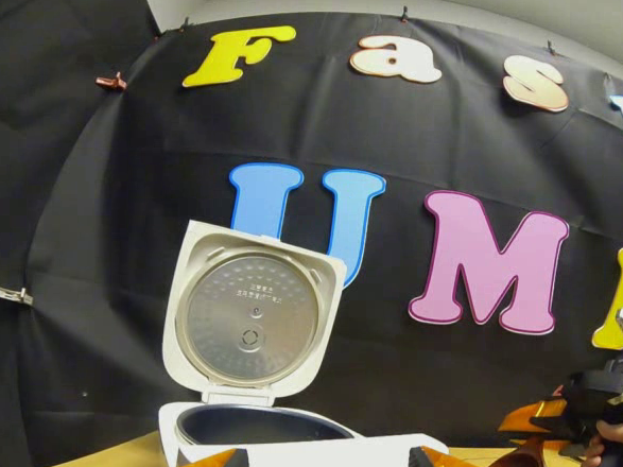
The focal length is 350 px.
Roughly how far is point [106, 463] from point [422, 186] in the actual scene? About 0.86 meters
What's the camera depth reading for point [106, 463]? About 0.36 meters
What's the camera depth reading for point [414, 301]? About 0.65 meters
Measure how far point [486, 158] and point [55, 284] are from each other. About 1.06 meters
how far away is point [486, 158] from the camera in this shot About 0.70 meters
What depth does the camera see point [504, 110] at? About 0.72 meters
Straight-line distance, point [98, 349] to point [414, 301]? About 0.76 meters
